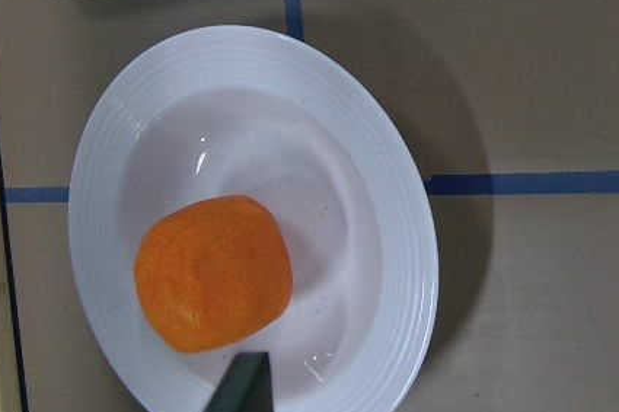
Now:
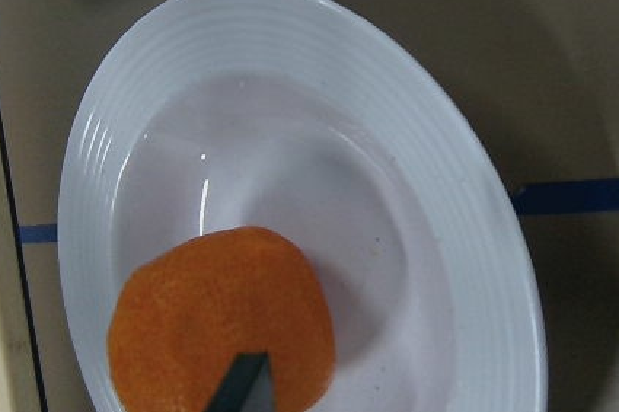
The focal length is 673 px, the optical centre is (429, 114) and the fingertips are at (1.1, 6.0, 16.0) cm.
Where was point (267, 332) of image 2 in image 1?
[255, 266]
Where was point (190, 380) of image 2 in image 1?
[204, 294]
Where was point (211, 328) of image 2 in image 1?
[220, 260]
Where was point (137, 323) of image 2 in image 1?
[164, 256]
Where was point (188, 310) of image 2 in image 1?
[204, 248]
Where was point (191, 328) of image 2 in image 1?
[206, 260]
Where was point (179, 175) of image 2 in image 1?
[177, 155]
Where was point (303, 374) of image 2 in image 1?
[276, 295]
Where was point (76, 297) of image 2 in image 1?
[81, 244]
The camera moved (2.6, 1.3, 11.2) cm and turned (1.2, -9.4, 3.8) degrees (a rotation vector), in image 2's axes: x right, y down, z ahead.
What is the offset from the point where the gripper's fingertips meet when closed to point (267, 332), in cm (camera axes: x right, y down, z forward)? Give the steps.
In image 1: (255, 266)
Lens distortion: small
With the camera's turn undone = (255, 266) rotated by (-1.2, 9.4, -3.8) degrees = (379, 284)
Shift in x = 379 - 267 = 112 px
Pixels from centre = 379 - 429 = -50 px
Depth = (focal length · move right - pixels from centre · move ahead) / shift = (673 · 2.6 - (-50) · 11.2) / 112 = (1749.8 - (-560)) / 112 = 2309.8 / 112 = 20.6 cm
Right of the camera = (x - centre x) · depth / focal length = (267 - 429) · 20.6 / 673 = -5.0 cm
Down from the camera = (y - centre y) · depth / focal length = (332 - 114) · 20.6 / 673 = 6.7 cm
Offset = (right, down, depth) - fingertips = (-5.0, 6.7, 20.6) - (1.1, 6.0, 16.0) = (-6.1, 0.7, 4.6) cm
Would the fingertips close on that exact spot? no
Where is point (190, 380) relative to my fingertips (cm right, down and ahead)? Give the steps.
In image 1: (204, 294)
Lens distortion: small
With the camera's turn undone = (204, 294) rotated by (-1.2, 9.4, -3.8) degrees = (333, 312)
Shift in x = 333 - 190 = 143 px
Pixels from centre = 333 - 429 = -96 px
Depth = (focal length · move right - pixels from centre · move ahead) / shift = (673 · 2.6 - (-96) · 11.2) / 143 = (1749.8 - (-1075.2)) / 143 = 2825 / 143 = 19.8 cm
Right of the camera = (x - centre x) · depth / focal length = (190 - 429) · 19.8 / 673 = -7.0 cm
Down from the camera = (y - centre y) · depth / focal length = (380 - 114) · 19.8 / 673 = 7.8 cm
Offset = (right, down, depth) - fingertips = (-7.0, 7.8, 19.8) - (1.1, 6.0, 16.0) = (-8.1, 1.8, 3.8) cm
Would the fingertips close on that exact spot? no
